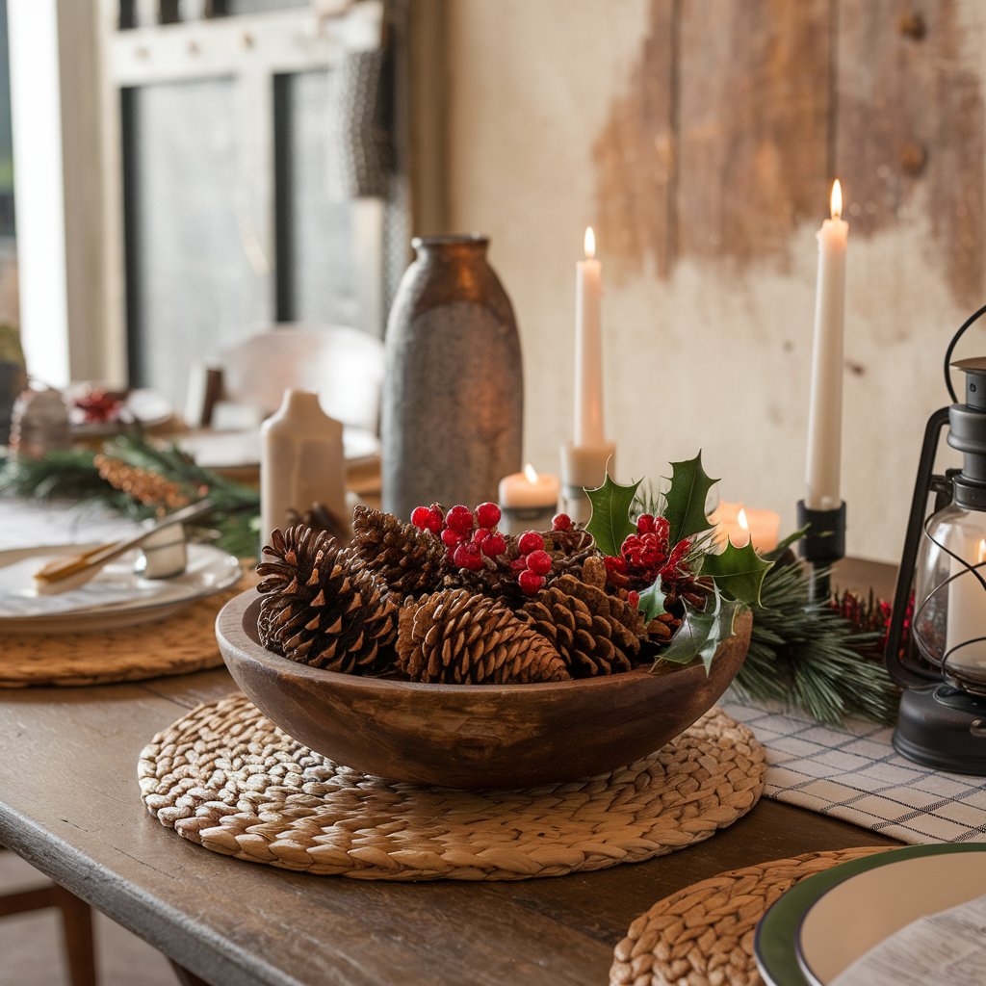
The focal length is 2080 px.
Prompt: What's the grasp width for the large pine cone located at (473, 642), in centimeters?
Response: Approx. 5.3 centimeters.

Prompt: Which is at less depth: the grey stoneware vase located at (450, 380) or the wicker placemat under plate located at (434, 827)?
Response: The wicker placemat under plate.

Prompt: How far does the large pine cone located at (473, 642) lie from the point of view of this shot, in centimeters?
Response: Approx. 124.0 centimeters.

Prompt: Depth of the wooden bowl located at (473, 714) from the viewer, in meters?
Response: Approx. 1.215 meters.

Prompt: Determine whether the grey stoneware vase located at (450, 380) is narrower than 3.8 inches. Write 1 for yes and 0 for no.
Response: 0

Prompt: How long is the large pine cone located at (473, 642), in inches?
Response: Approx. 3.9 inches.

